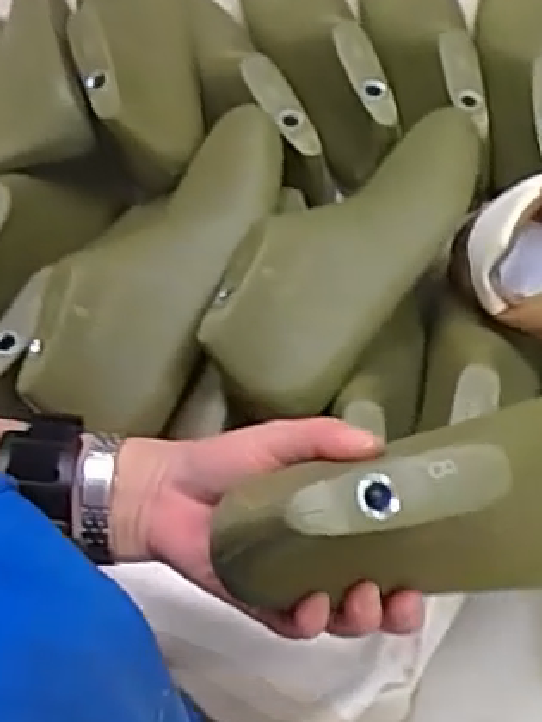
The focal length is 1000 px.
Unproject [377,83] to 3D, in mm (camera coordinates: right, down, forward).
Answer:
(72, -185, 693)

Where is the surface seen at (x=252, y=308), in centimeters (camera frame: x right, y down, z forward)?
(-1.1, -2.9, 57.8)

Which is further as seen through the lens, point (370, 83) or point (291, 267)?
point (370, 83)

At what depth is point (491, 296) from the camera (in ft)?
2.052

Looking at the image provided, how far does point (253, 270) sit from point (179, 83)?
210mm

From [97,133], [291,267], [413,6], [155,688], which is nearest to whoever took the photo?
[155,688]

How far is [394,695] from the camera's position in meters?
0.572

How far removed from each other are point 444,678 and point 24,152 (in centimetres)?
42.0

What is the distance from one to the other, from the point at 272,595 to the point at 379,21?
546mm

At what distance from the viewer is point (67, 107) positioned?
2.155 ft

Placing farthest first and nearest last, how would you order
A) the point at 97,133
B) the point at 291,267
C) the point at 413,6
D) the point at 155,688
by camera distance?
1. the point at 413,6
2. the point at 97,133
3. the point at 291,267
4. the point at 155,688

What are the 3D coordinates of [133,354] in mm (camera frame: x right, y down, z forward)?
(-81, -3, 593)

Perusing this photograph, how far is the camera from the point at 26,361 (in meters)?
0.574

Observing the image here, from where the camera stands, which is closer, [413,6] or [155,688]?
[155,688]

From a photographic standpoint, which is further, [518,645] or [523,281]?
[523,281]

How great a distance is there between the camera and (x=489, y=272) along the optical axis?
0.620 metres

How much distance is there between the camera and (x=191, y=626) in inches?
23.92

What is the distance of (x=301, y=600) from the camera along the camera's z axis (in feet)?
1.268

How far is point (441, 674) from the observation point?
1.905 feet

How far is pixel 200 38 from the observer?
0.733 metres

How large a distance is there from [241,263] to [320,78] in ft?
0.662

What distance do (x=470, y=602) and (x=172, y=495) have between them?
23.9 centimetres

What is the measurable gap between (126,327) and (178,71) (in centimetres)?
22.8
